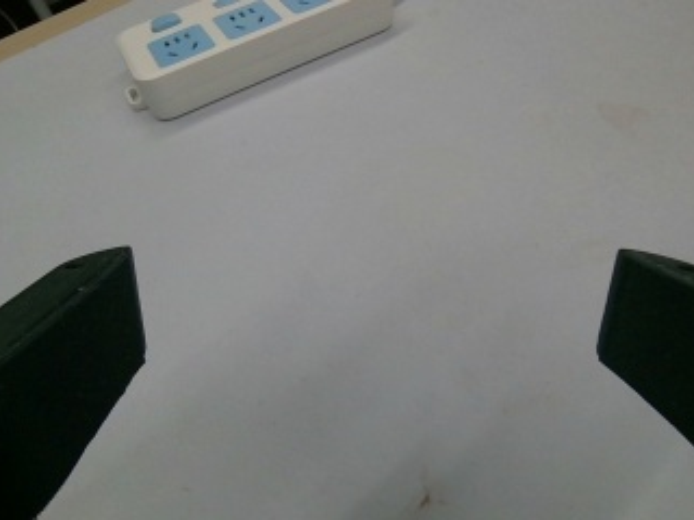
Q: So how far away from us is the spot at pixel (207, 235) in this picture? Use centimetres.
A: 21.7 centimetres
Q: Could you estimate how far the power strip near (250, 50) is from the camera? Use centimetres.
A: 26.7 centimetres
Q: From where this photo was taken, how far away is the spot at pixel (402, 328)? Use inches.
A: 7.0 inches
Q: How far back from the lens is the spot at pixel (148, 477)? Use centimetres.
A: 15.6 centimetres
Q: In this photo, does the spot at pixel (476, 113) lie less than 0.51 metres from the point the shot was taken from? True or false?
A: True
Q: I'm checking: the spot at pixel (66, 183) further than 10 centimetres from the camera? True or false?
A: True
